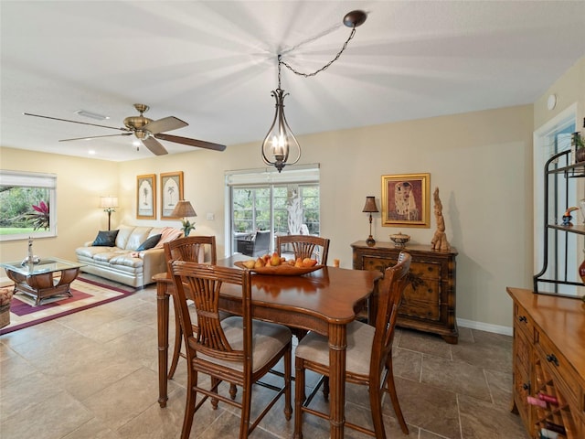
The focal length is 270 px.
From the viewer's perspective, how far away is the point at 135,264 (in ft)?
14.5

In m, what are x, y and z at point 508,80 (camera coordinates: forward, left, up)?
(2.37, -1.89, 1.21)

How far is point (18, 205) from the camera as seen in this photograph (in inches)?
206

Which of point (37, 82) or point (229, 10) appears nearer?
point (229, 10)

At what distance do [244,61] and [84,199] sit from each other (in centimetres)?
592

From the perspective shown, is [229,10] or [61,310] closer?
[229,10]

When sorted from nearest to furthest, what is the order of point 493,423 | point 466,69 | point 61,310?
1. point 493,423
2. point 466,69
3. point 61,310

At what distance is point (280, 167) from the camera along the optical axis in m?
2.14

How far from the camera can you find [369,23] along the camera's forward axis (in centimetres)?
164

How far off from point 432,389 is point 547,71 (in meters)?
2.71

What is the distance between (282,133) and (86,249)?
5411 millimetres

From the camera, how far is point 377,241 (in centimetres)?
356

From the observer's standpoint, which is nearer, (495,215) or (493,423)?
(493,423)

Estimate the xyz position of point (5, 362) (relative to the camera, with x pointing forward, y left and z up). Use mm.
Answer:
(2441, 2600, -1294)

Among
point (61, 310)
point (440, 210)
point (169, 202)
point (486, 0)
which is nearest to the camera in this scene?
point (486, 0)

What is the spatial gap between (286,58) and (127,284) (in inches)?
176

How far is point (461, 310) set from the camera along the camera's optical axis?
3.20 metres

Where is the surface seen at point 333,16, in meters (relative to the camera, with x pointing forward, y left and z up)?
(1.59, -0.24, 1.19)

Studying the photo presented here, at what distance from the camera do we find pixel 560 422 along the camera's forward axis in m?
1.21

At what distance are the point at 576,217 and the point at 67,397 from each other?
426 cm

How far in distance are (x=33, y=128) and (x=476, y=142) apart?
5.77m

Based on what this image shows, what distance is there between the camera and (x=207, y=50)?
1927mm

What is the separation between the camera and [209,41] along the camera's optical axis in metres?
1.82
